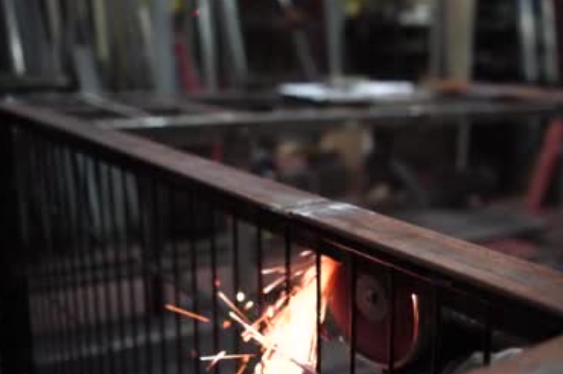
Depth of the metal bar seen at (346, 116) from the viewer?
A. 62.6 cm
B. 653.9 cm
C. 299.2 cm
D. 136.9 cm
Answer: C
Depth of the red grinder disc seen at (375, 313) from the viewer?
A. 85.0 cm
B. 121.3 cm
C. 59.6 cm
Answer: B
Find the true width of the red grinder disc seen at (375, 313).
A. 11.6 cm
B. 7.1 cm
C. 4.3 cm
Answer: A
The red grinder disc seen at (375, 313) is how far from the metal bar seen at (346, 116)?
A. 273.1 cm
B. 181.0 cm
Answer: B
